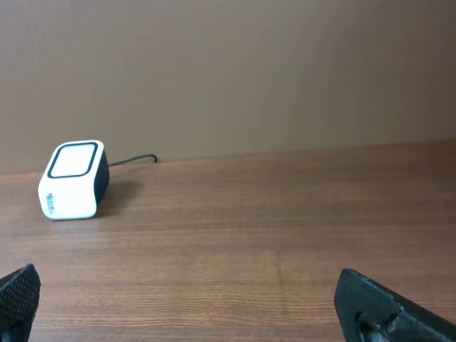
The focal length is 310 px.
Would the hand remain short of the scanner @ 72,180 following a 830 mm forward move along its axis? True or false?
false
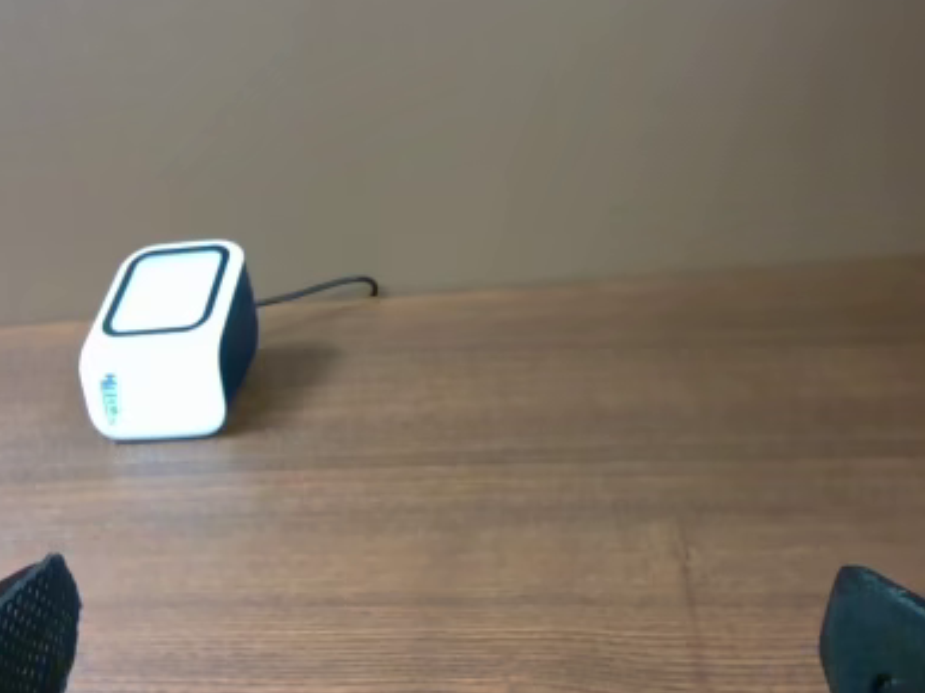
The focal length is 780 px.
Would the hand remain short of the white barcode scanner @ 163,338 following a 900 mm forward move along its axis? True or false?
false
